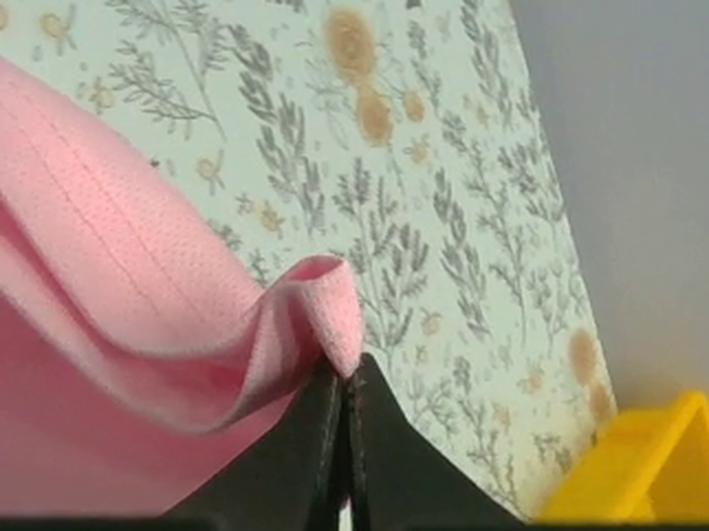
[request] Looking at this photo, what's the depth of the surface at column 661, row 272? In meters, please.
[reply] 0.617 meters
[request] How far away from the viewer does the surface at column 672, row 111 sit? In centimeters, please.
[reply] 57.4 centimeters
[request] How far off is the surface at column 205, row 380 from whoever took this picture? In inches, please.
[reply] 5.5 inches
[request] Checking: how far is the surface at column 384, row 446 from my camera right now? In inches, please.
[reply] 4.0 inches
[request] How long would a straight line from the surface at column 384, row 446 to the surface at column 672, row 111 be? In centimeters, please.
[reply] 53.1 centimeters
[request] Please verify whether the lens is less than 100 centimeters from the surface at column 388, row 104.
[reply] yep
